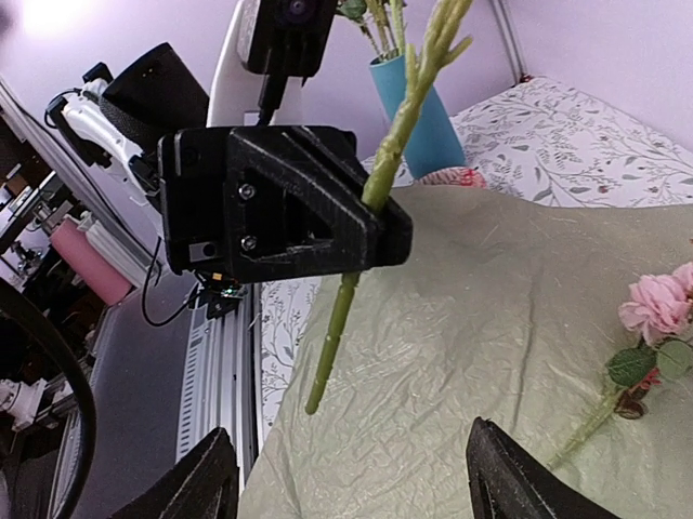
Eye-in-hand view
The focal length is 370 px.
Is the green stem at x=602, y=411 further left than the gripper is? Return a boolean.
false

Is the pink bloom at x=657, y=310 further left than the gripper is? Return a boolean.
false

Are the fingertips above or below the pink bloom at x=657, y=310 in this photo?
below

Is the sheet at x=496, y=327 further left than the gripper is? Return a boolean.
false

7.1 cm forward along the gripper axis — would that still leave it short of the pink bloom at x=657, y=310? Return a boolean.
true

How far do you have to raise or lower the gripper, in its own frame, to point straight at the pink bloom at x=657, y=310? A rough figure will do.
down: 5 cm

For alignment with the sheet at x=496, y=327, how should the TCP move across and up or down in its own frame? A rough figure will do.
right: 15 cm, down: 13 cm

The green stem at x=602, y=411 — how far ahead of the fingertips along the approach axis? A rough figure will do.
10 cm

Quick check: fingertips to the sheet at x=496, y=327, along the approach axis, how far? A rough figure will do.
23 cm

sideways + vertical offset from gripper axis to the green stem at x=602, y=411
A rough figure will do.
right: 22 cm, down: 14 cm

